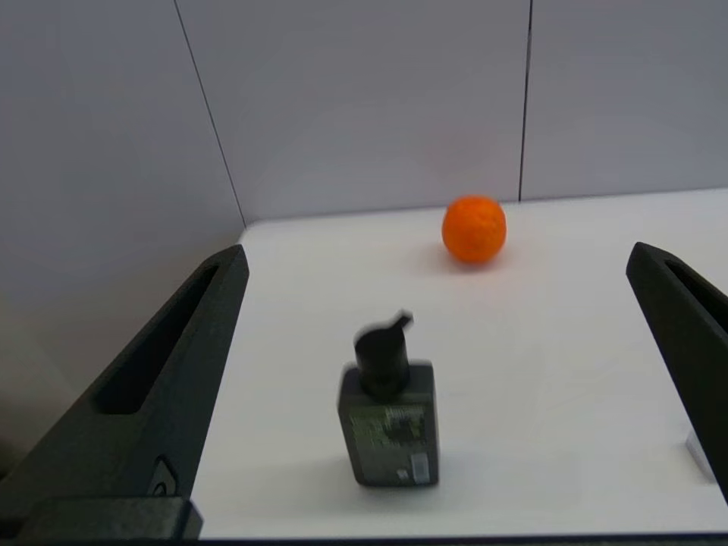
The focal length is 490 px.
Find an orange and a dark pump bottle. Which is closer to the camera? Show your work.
Orange: pixel (472, 228), depth ≈ 54.5 cm
Dark pump bottle: pixel (388, 412), depth ≈ 31.2 cm
Compare the depths: 31.2 < 54.5
Closer: dark pump bottle
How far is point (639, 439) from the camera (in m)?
0.39
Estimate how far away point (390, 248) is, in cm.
63.0
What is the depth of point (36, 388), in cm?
93.4
